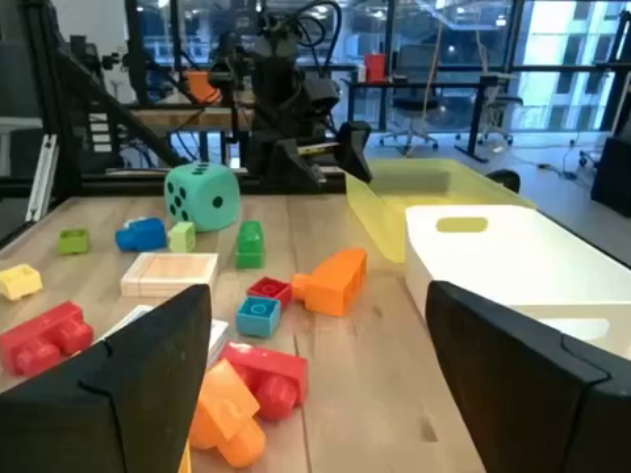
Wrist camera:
Which is closest to the camera between point (371, 95) and point (151, 250)?

Point (151, 250)

distance from camera to point (29, 29)?

60.8 cm

What depth would a depth sensor at the camera report for point (404, 238)?

49.1 cm

